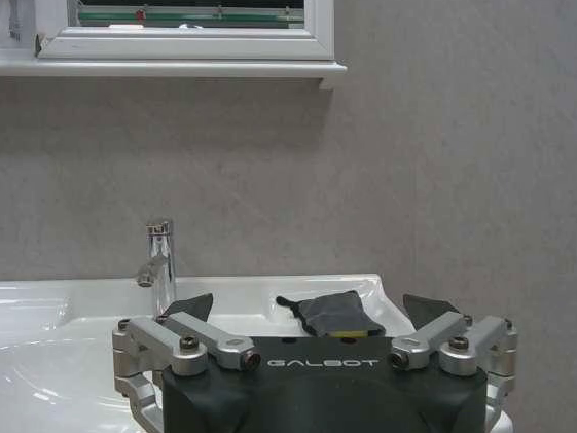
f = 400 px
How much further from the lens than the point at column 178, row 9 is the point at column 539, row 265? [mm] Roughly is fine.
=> 161
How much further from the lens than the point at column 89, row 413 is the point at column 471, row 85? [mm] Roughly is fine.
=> 173
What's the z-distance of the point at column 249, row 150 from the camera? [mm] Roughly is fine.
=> 779
